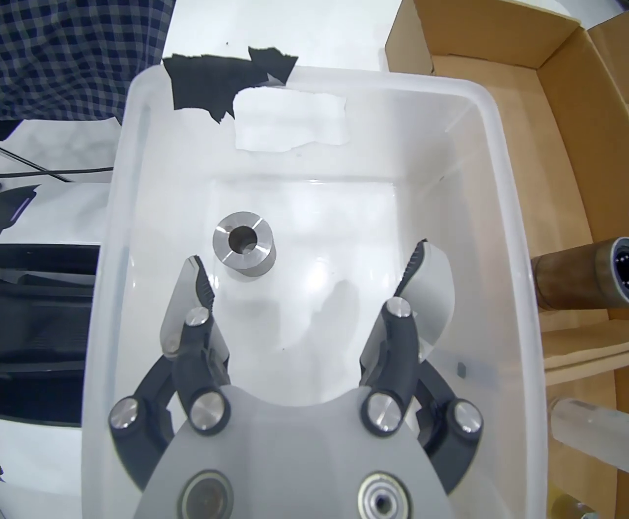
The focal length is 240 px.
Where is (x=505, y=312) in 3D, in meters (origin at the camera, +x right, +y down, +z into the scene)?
(0.098, 0.031, 0.109)

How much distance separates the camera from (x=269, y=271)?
195 mm

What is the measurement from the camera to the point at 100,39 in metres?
0.279

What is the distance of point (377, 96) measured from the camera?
0.129 meters

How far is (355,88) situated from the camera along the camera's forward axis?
12.5 cm

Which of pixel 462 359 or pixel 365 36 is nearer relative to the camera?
pixel 462 359

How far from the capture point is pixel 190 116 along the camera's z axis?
0.464ft

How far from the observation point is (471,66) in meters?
0.249

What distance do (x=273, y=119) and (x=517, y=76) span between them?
30.5 cm

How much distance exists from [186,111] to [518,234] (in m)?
0.193

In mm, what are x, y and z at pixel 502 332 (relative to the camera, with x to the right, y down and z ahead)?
(98, 41, 110)

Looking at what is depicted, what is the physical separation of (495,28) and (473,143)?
8.58 inches

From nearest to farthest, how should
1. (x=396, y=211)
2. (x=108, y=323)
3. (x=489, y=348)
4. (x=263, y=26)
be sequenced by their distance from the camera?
(x=108, y=323)
(x=489, y=348)
(x=396, y=211)
(x=263, y=26)

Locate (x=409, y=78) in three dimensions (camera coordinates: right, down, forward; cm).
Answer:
(5.7, -9.4, 12.4)

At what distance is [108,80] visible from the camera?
33.0 centimetres

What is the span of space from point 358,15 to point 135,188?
0.326 meters

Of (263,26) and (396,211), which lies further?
(263,26)

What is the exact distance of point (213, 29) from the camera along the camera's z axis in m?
0.245

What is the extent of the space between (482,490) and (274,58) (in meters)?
0.253

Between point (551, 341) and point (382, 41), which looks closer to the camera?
point (551, 341)

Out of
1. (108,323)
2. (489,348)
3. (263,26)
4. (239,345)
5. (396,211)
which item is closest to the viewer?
(108,323)

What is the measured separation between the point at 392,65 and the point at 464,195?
0.612 feet

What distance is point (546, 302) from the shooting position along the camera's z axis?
0.621 ft
